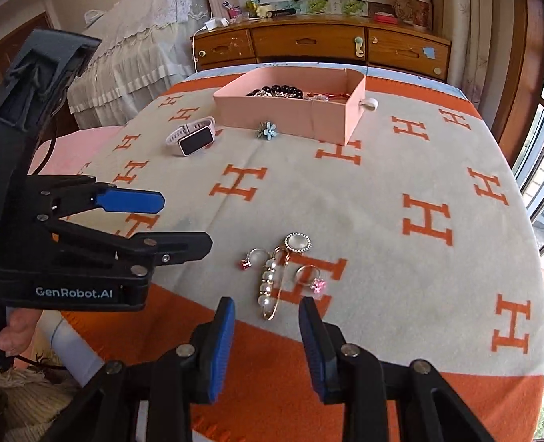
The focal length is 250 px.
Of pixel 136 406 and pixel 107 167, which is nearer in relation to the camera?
pixel 136 406

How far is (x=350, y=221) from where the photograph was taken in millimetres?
184

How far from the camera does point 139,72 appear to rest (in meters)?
1.087

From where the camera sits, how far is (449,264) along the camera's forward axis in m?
0.146

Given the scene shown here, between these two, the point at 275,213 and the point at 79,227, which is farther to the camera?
the point at 275,213

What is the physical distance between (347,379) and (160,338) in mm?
135

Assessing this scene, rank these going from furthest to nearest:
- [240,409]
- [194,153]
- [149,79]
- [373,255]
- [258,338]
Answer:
[149,79], [194,153], [373,255], [258,338], [240,409]

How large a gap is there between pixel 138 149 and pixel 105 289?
12.50 inches

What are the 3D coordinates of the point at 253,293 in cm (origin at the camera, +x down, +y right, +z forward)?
(4.9, -1.3, 15.9)

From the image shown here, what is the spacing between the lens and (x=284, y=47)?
877mm

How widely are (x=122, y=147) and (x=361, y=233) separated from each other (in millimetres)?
395

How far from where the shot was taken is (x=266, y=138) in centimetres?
27.3

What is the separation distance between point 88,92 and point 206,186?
79.45 inches

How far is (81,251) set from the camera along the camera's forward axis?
0.259ft

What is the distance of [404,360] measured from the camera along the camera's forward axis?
0.114m

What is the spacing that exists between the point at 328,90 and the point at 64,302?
38.0cm

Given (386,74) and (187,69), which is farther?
(187,69)

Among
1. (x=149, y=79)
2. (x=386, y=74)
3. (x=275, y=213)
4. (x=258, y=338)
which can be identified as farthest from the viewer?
(x=149, y=79)

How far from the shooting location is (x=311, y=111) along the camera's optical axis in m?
0.233

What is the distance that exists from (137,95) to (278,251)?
1.595m

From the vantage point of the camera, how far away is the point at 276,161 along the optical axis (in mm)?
243

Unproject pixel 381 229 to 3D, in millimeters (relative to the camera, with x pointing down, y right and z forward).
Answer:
(6, 84, 175)

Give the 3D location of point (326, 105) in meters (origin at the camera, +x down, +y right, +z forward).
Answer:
(-0.114, 0.054, 0.218)
